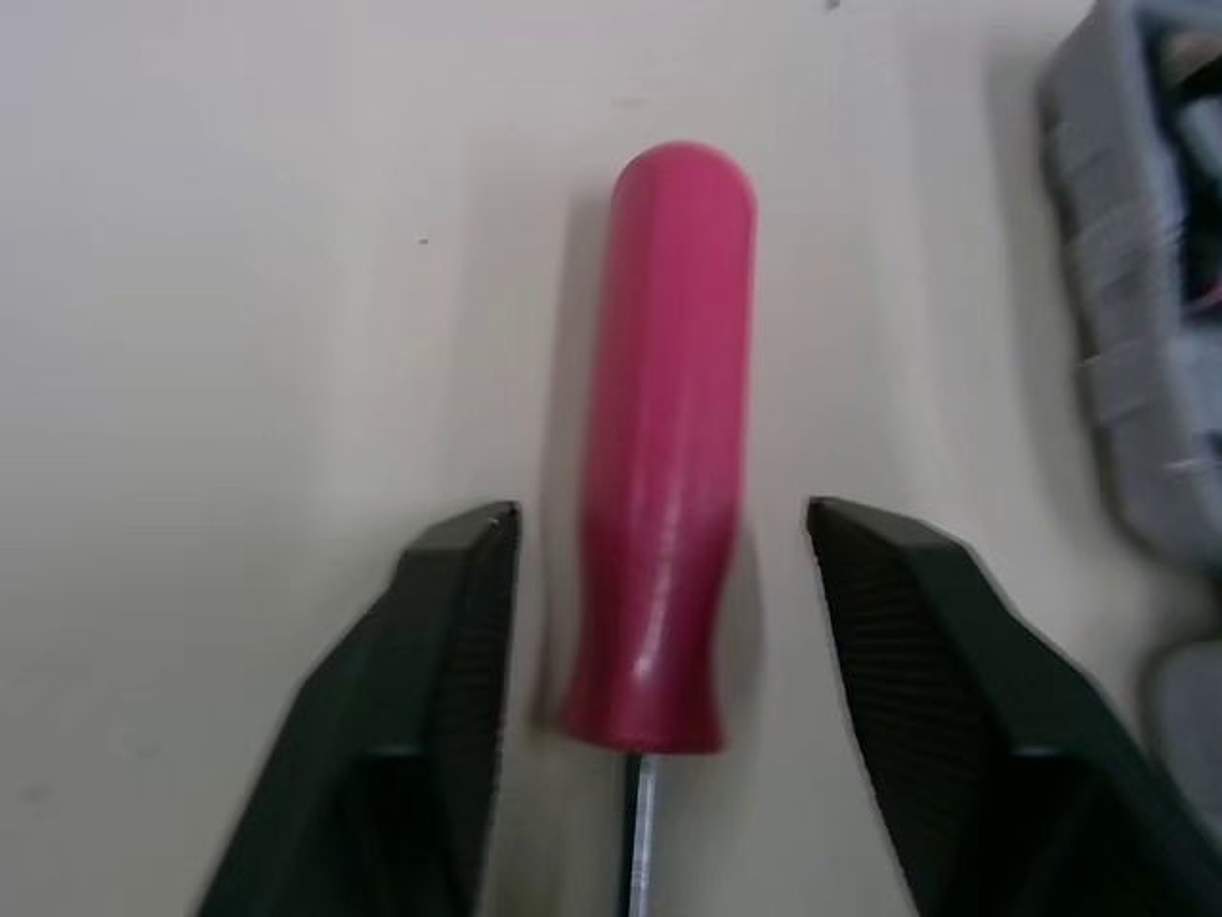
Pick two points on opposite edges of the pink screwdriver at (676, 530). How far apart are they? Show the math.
Actual span ≈ 2.0 cm
Opposite edges: (580, 523), (734, 535)
Span in the image = √((734 - 580)² + (535 - 523)²) = 154 px
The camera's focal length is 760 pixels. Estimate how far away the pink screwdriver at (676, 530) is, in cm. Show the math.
Depth = focal length × actual span / span in the image = 760 × 2.0 / 154 = 9.9 cm
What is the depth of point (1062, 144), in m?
0.14
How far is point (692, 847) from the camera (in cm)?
9.5
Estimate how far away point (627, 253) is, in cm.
10.6
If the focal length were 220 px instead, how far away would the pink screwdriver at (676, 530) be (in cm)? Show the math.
Depth = focal length × actual span / span in the image = 220 × 2.0 / 154 = 2.9 cm
